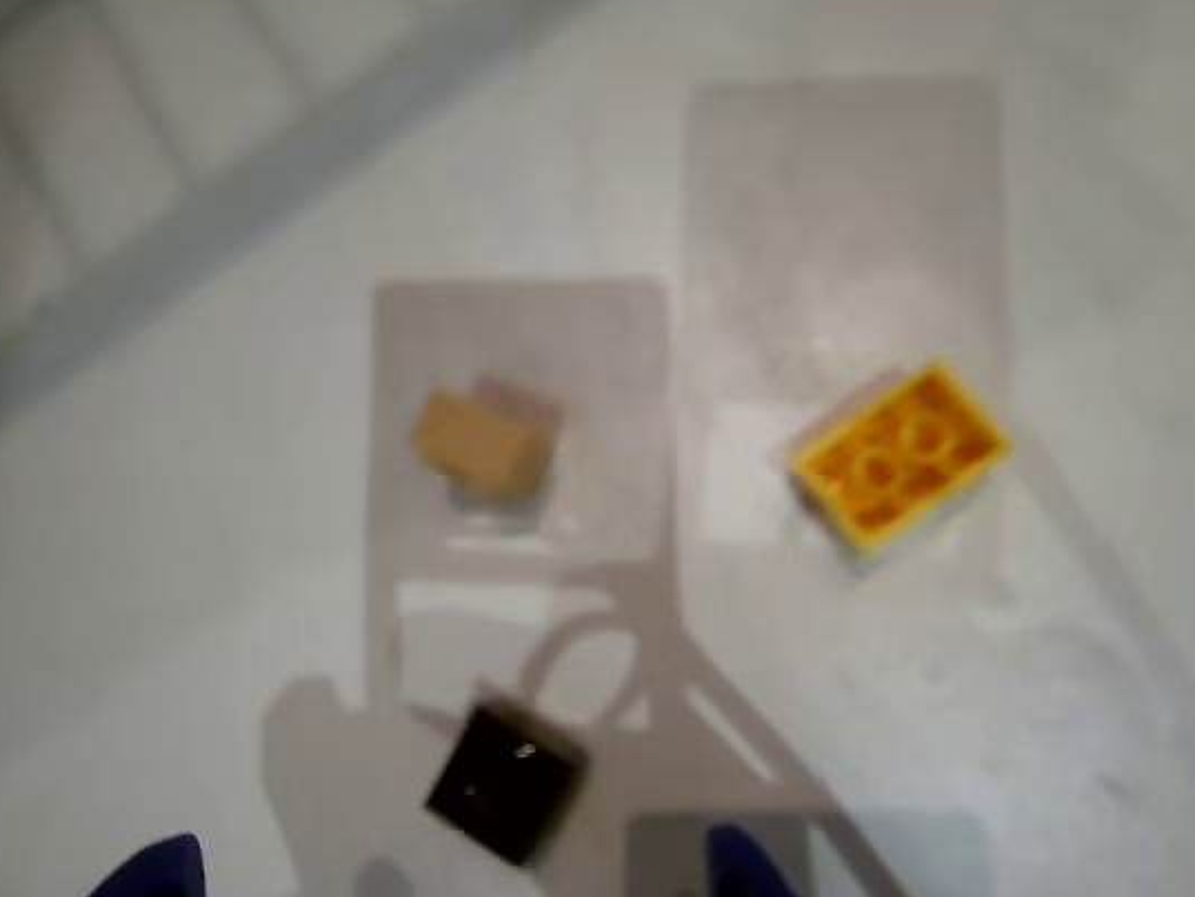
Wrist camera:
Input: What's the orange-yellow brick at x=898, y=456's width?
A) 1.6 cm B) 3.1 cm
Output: A) 1.6 cm
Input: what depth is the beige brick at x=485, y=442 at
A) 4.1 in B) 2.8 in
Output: A) 4.1 in
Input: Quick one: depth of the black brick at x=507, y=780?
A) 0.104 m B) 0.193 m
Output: A) 0.104 m
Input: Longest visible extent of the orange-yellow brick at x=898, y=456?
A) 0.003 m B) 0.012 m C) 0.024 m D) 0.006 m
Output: C) 0.024 m
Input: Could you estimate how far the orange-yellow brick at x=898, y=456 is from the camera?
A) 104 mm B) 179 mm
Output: A) 104 mm
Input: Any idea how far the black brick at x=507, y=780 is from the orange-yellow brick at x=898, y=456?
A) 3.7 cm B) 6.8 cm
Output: B) 6.8 cm
